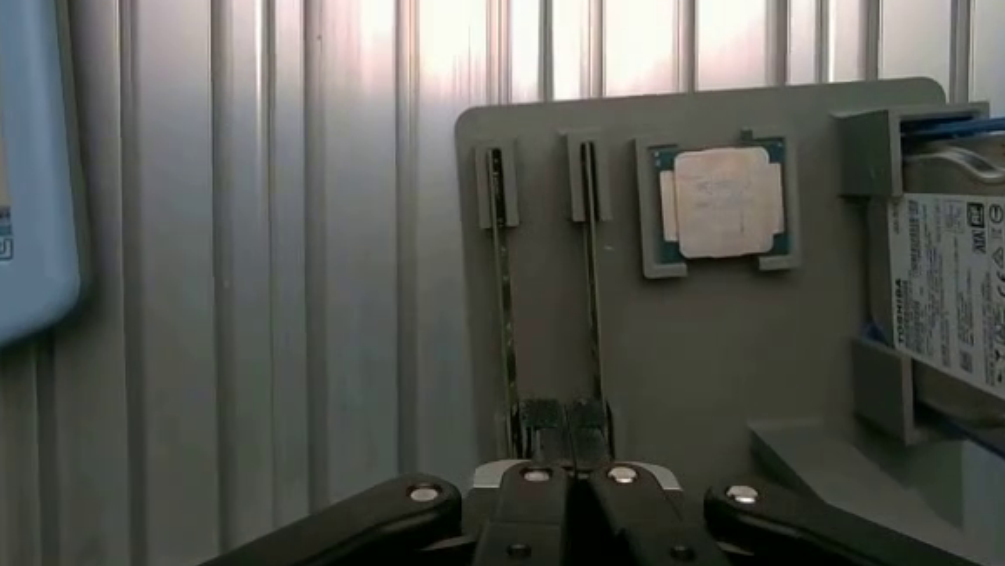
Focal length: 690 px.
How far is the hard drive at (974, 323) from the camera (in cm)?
22.7
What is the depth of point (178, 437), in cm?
29.6
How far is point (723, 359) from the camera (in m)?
0.288
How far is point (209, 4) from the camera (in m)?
0.293
